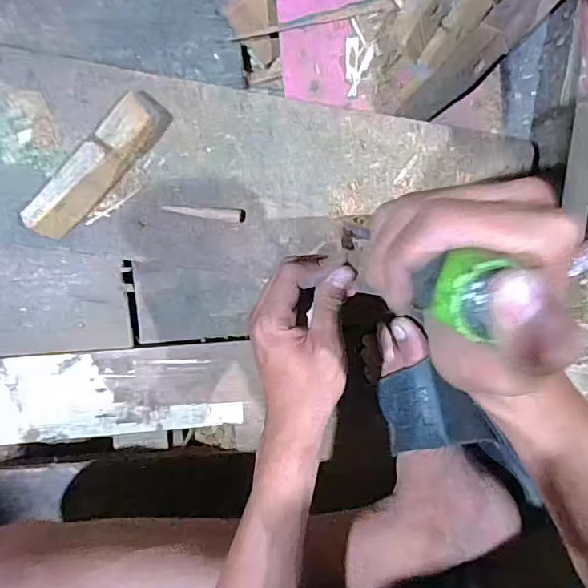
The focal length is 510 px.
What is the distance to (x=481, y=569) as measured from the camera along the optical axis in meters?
0.412

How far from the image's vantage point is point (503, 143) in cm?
41.3

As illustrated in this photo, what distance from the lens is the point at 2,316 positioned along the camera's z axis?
1.645ft

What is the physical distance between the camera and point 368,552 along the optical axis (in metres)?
0.401

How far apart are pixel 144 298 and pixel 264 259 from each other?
15.6 centimetres

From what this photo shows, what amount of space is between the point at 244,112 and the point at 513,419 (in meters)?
0.299

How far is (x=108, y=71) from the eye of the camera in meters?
0.395

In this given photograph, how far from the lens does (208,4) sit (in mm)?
480

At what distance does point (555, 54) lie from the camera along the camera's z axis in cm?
47.2

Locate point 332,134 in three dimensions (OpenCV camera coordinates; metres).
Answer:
(0.031, -0.125, 0.406)

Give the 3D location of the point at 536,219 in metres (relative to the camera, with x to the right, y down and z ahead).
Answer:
(0.083, -0.025, 0.172)

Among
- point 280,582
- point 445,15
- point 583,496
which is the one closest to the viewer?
point 583,496

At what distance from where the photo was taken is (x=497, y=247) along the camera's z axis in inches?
6.69

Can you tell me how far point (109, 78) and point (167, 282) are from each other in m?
0.187

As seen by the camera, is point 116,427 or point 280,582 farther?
point 116,427

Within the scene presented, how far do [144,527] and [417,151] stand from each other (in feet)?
1.175

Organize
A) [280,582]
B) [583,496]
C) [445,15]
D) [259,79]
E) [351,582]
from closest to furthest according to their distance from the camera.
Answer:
1. [583,496]
2. [280,582]
3. [351,582]
4. [445,15]
5. [259,79]

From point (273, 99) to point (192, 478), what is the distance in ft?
1.262

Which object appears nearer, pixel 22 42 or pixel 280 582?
pixel 280 582

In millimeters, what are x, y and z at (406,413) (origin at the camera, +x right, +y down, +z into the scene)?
(97, 103, 433)

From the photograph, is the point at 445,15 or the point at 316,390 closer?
the point at 316,390

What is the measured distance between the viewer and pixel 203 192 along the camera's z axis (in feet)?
1.347

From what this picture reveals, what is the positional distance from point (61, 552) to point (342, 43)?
1.562ft
